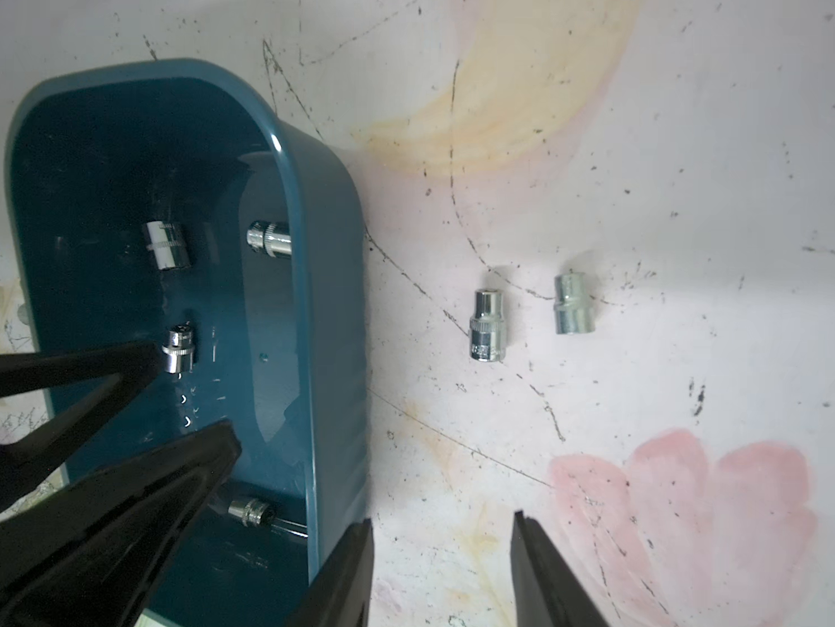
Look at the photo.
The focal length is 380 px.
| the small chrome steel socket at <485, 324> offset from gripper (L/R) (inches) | 0.8 right |
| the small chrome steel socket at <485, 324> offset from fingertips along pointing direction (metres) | 0.085 |
